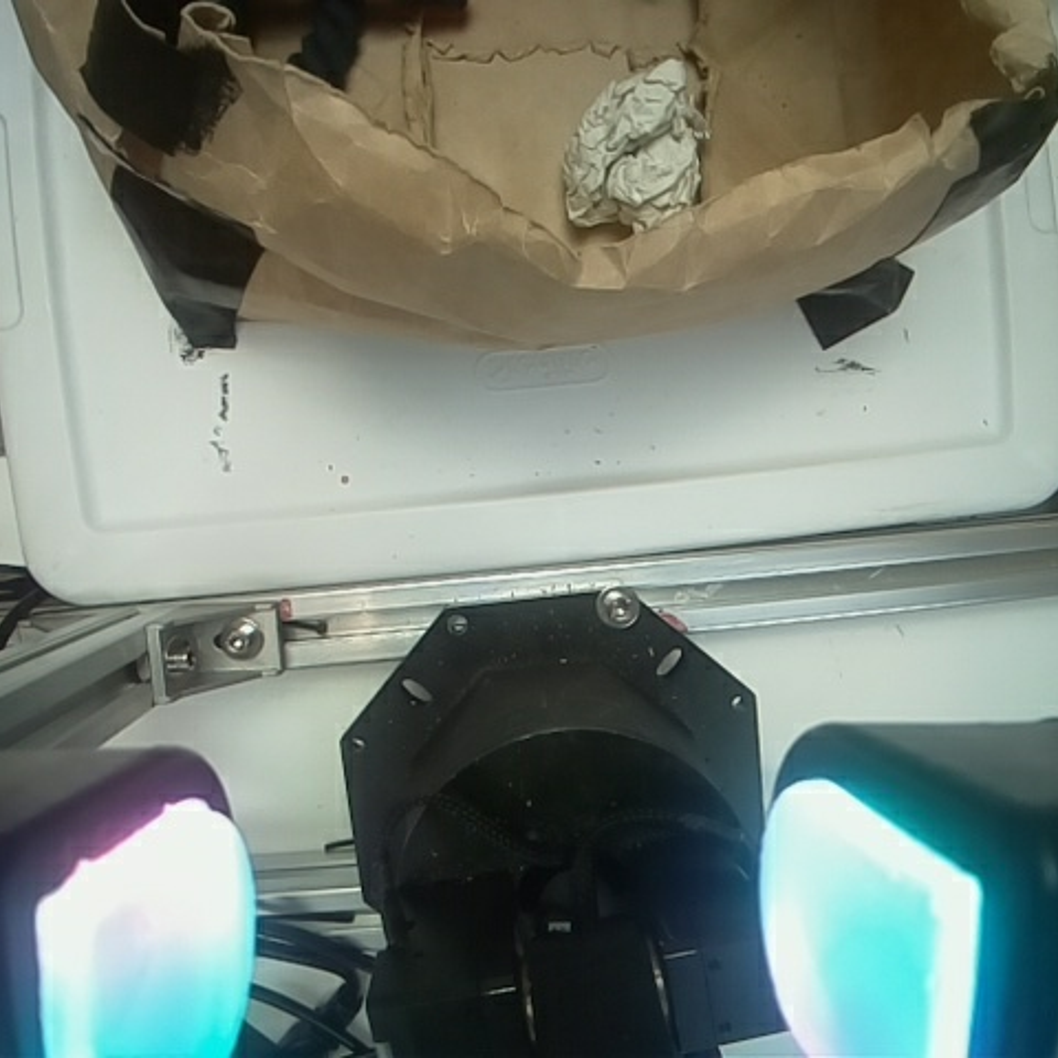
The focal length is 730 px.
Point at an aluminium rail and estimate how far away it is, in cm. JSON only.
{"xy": [688, 585], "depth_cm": 28.6}
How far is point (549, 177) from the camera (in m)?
0.27
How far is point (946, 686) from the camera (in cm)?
29.0
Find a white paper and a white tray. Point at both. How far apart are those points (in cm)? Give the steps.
White paper: pixel (638, 144), depth ≈ 24.1 cm
White tray: pixel (534, 463), depth ≈ 28.7 cm
Difference in the image plane ≈ 10.9 cm
Depth difference = 28.7 − 24.1 = 4.6 cm
Straight-line distance = √(difference in the image plane² + depth difference²) = √(10.9² + 4.6²) = 11.8 cm
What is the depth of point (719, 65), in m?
0.25
